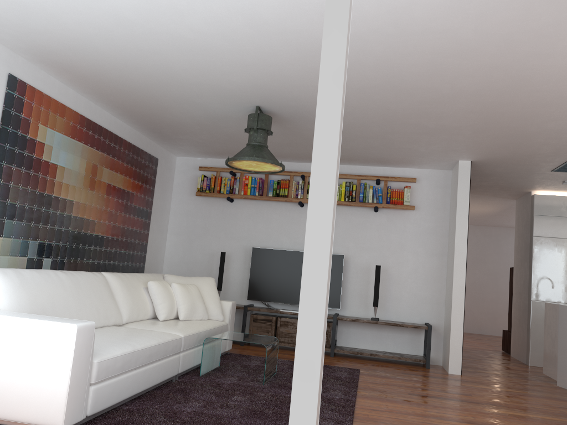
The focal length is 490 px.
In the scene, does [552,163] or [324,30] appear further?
[552,163]

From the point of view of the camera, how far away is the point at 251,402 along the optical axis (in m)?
3.52

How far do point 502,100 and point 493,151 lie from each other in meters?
1.57

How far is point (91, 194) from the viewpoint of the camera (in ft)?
16.7

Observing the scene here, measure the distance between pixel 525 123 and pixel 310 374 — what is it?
12.4 ft

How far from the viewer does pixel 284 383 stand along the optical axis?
4.26m

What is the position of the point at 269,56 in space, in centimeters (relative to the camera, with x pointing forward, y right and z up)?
(356, -10, 113)

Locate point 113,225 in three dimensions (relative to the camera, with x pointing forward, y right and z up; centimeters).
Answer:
(556, -192, -15)

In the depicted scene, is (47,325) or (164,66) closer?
(47,325)

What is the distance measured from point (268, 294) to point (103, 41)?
3878 millimetres

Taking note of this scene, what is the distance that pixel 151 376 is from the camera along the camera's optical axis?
3.46 meters

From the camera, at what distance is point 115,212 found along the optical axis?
5577mm

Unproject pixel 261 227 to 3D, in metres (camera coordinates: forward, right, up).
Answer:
(6.81, -0.31, -0.21)

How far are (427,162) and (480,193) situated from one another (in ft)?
7.03

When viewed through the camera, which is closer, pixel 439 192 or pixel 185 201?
pixel 439 192

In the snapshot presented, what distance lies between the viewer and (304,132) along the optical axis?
5.37m

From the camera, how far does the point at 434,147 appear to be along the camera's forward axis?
18.0 ft

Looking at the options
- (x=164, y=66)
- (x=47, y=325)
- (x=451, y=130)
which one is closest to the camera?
(x=47, y=325)

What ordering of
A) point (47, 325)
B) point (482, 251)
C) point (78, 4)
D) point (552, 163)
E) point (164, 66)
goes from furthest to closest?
1. point (482, 251)
2. point (552, 163)
3. point (164, 66)
4. point (78, 4)
5. point (47, 325)

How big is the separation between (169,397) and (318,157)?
8.22 feet

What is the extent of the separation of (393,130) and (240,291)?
309 cm

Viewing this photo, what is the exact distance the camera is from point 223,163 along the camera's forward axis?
277 inches

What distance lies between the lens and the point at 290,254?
21.3ft
